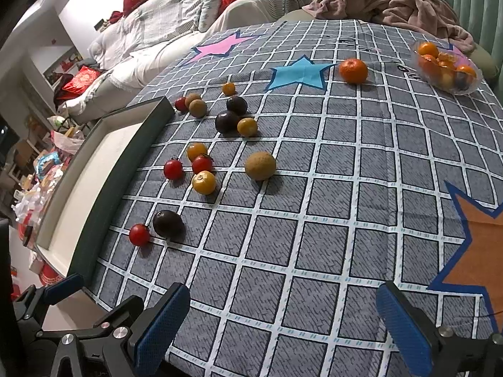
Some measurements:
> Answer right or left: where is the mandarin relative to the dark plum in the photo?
right
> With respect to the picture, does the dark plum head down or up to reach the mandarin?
up
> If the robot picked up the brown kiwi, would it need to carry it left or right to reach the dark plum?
left
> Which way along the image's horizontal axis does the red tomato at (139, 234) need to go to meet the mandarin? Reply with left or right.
right
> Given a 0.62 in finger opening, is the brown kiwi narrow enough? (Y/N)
N
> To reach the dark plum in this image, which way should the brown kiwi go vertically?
down
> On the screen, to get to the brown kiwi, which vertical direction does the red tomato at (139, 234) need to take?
up
